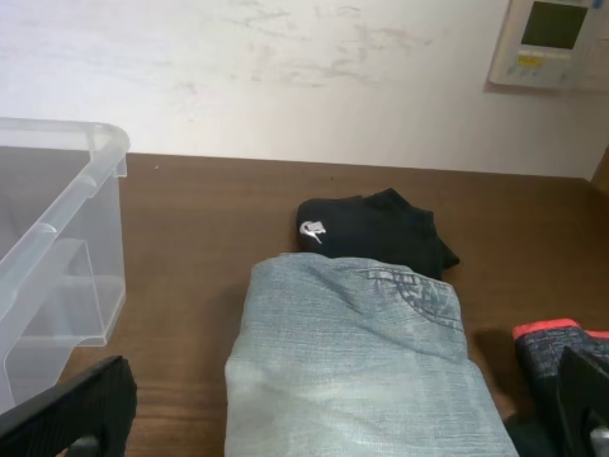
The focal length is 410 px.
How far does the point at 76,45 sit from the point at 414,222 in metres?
0.471

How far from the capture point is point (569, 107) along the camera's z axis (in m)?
0.605

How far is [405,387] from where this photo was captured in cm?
23.7

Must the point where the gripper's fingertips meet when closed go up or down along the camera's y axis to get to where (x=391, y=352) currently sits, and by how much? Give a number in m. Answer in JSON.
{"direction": "down", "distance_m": 0.041}

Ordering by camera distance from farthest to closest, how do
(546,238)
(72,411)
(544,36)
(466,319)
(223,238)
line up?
(544,36) → (546,238) → (223,238) → (466,319) → (72,411)

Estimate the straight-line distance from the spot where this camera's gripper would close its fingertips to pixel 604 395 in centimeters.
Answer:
5.4

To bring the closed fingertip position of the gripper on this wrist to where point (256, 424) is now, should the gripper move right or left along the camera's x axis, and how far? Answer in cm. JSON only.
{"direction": "left", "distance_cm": 2.9}

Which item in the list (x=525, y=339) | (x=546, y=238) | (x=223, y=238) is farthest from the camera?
(x=546, y=238)

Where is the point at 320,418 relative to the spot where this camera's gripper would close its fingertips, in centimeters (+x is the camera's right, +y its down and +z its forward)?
(0.3, 6.4, 11.8)

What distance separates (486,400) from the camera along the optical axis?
0.830ft

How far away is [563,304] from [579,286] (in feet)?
0.148

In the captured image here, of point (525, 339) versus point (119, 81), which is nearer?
point (525, 339)

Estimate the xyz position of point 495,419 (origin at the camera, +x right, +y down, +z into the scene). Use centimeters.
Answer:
(11.7, 11.7, 24.4)

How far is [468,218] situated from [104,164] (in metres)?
0.421

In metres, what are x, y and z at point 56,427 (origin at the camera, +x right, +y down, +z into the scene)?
(-0.040, 0.032, 0.068)

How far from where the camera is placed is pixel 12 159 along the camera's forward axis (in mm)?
315

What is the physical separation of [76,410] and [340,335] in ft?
0.609

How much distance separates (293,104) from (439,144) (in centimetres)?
23.4

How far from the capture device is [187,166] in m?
0.582

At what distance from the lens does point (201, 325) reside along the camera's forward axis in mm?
334

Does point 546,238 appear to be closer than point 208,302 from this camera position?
No

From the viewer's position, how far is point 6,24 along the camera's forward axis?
1.684 feet

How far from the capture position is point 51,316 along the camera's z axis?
25.4 centimetres

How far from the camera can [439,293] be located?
0.286 meters

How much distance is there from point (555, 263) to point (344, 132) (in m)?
0.332

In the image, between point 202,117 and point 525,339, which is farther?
point 202,117

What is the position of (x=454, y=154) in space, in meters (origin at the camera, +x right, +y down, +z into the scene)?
(0.239, -0.118, 0.639)
